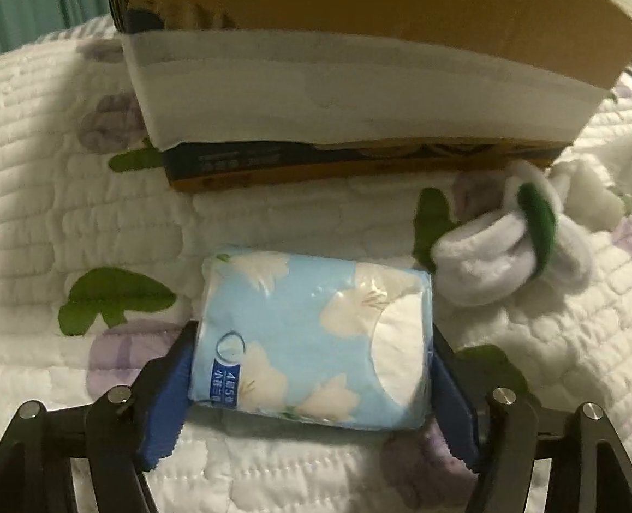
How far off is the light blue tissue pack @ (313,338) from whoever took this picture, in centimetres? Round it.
About 9 centimetres.
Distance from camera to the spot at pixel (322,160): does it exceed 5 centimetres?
Yep.
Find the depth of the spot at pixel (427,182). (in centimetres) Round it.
About 14 centimetres.
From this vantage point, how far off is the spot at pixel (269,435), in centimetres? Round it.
About 9 centimetres.
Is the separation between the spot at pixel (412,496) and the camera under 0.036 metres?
Nope.
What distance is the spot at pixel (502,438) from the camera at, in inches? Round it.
About 2 inches.
